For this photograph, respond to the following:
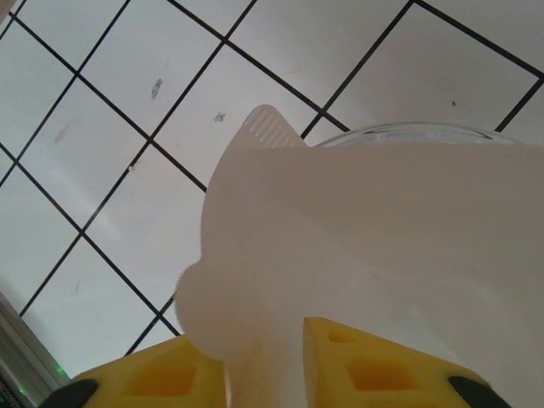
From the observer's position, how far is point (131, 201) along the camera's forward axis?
0.31 m

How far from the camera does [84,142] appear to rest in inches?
12.84

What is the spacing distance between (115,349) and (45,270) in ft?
0.32

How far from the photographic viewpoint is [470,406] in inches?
2.19

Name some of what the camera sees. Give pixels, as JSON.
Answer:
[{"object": "dripper", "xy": [377, 223]}, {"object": "coffee filter", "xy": [387, 242]}]

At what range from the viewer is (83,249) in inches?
12.63

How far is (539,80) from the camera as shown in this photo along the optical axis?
24.5 centimetres

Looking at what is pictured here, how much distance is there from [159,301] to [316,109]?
0.628 ft

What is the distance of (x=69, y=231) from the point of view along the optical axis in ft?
1.07

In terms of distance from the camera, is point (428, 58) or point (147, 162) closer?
point (428, 58)

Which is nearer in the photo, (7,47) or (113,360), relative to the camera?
(113,360)

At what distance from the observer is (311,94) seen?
0.920 ft

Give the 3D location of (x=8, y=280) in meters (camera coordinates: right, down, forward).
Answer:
(-0.240, 0.070, 0.339)

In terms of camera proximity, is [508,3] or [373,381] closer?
[373,381]

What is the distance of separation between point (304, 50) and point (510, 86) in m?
0.14

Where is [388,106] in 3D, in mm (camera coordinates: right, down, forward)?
(81, -68, 267)

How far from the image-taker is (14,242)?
0.34m

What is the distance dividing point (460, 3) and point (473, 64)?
44 mm
